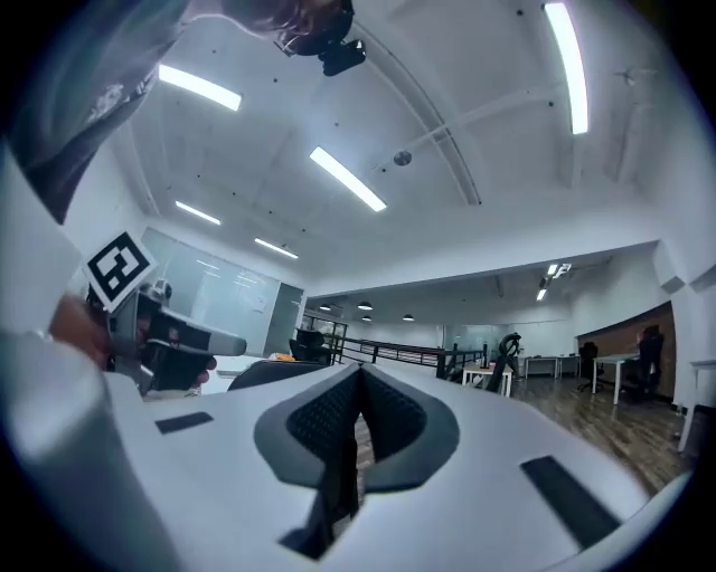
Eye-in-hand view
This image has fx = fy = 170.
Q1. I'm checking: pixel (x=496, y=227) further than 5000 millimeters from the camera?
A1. No.

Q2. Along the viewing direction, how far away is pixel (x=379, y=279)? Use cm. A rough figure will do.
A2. 385 centimeters.

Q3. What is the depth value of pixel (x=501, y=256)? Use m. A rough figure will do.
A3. 2.10 meters.

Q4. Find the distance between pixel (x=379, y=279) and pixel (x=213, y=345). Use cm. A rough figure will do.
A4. 378 centimeters.

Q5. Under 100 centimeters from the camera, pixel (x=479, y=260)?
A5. No.

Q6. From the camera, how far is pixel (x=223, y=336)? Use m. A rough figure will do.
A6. 0.14 meters.

